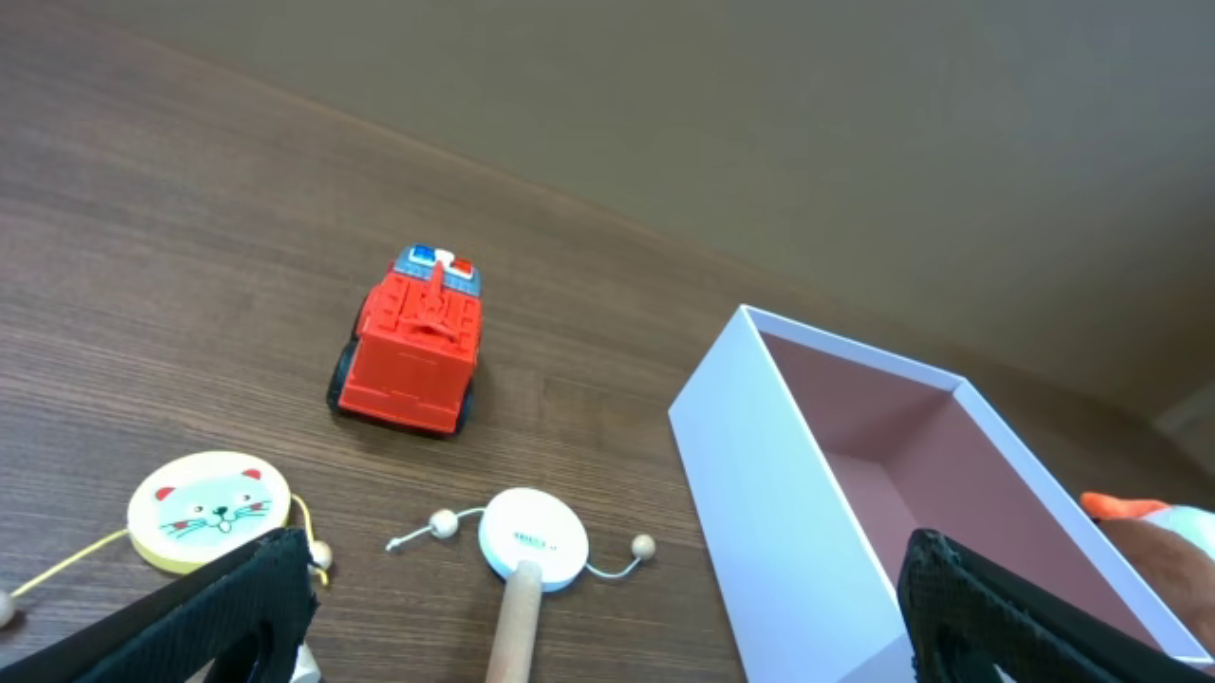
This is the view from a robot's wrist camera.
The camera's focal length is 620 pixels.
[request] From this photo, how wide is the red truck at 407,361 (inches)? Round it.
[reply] About 2 inches across.
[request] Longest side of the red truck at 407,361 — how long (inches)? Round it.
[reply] I'd say 3 inches.
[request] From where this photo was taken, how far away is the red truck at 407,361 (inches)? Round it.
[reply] The red truck at 407,361 sits about 10 inches away.
